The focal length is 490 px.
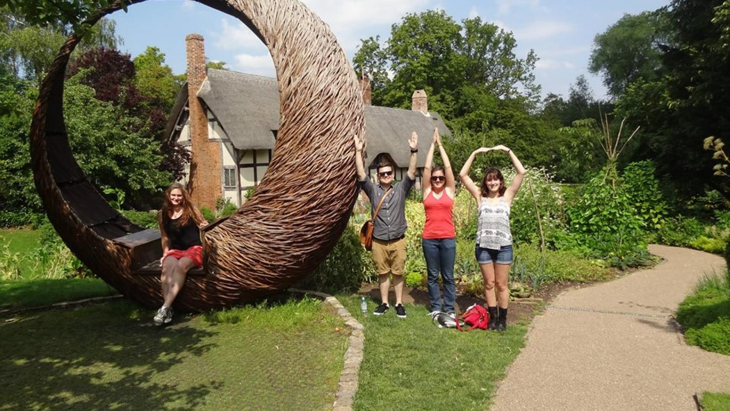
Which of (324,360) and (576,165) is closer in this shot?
(324,360)

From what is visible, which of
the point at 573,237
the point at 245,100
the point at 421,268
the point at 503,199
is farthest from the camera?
the point at 245,100

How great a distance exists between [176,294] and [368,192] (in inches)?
90.1

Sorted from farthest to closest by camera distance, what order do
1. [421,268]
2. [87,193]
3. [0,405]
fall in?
[421,268] → [87,193] → [0,405]

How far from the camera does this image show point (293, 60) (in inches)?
188

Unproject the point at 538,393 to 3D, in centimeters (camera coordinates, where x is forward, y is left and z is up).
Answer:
(369, -131, -143)

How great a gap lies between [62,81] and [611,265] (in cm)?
888

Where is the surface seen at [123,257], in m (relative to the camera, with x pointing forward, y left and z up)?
(5.21, 2.59, -0.56)

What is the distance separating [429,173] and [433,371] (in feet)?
6.88

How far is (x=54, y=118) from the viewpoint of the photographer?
5855 mm

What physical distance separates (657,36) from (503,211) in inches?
2128

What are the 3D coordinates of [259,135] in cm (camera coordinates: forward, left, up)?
(1900, 413, 274)

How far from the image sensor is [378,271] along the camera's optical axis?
18.0 feet

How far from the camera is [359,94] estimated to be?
5062 millimetres

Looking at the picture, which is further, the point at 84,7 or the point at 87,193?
the point at 87,193

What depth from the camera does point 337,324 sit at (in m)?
4.98

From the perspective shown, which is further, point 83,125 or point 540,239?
point 83,125

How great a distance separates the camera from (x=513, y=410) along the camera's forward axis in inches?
135

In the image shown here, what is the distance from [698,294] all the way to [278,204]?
210 inches

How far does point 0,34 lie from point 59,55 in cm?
683

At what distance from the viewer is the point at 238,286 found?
505 centimetres

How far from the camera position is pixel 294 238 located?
4797 millimetres

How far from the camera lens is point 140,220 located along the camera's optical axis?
10031 mm
